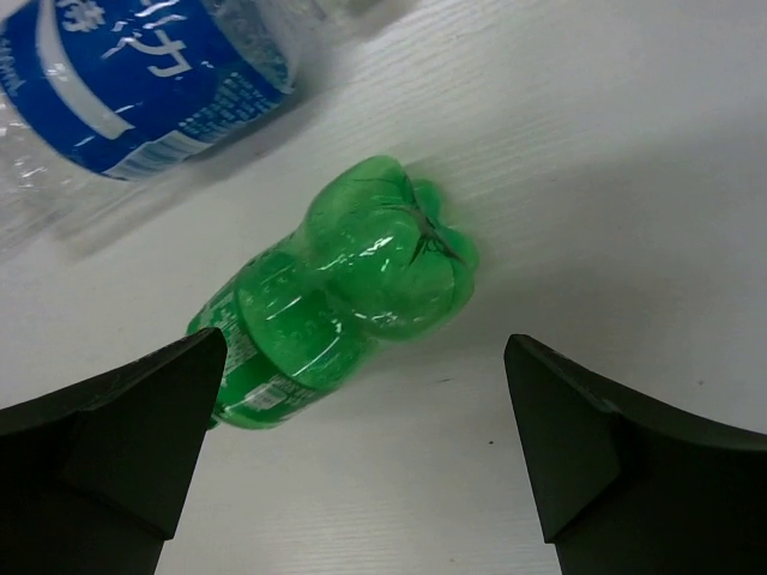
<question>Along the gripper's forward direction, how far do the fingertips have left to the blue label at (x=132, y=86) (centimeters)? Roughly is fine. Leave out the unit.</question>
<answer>5</answer>
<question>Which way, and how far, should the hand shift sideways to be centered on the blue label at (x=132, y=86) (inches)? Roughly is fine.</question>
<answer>left by 3</answer>
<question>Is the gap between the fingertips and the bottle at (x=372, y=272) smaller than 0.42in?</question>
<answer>no</answer>
